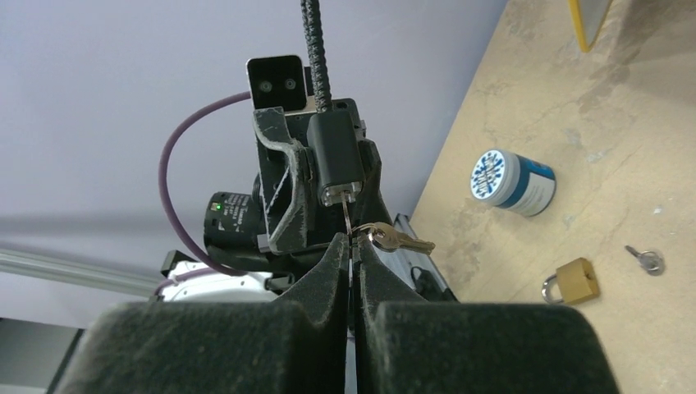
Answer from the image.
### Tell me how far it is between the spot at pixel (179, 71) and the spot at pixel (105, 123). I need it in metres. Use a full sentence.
A straight line from the spot at pixel (179, 71) to the spot at pixel (105, 123) would be 0.161 m long.

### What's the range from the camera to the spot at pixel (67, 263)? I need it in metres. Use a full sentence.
The distance from the camera to the spot at pixel (67, 263) is 0.699 m.

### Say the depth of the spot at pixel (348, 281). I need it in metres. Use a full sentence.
The distance from the camera to the spot at pixel (348, 281) is 0.096 m.

